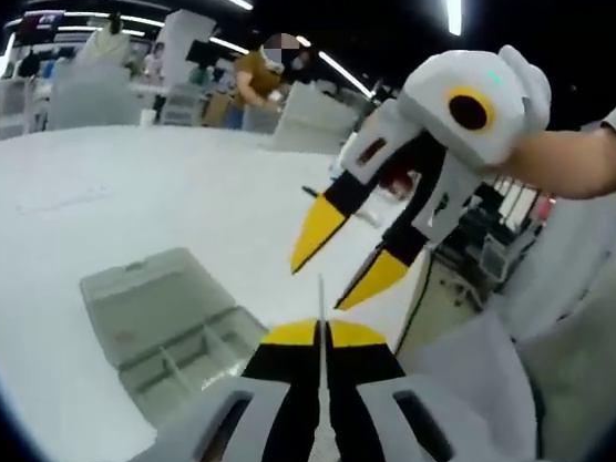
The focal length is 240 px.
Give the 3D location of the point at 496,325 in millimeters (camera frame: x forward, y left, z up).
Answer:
(195, -221, -117)

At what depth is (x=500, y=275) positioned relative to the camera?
5.745 ft

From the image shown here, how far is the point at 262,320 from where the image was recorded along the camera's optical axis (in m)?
0.294

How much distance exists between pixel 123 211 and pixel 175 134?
653mm

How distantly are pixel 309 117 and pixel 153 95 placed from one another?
2.115m

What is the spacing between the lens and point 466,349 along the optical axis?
0.212 meters

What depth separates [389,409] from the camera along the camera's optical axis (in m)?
0.045

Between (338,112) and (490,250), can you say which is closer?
(338,112)

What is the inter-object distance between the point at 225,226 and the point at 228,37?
4.446 meters

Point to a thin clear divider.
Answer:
(320, 305)

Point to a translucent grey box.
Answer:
(164, 332)

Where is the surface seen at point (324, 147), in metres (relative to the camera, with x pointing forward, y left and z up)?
(1.569, -0.110, 0.579)

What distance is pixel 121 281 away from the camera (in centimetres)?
20.9

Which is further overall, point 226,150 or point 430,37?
point 430,37

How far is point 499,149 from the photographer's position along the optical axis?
9.2 cm

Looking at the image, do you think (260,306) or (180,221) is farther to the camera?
(180,221)

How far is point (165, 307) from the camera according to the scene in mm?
222

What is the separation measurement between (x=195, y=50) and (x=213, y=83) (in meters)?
0.715

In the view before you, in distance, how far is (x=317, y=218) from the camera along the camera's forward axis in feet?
0.443
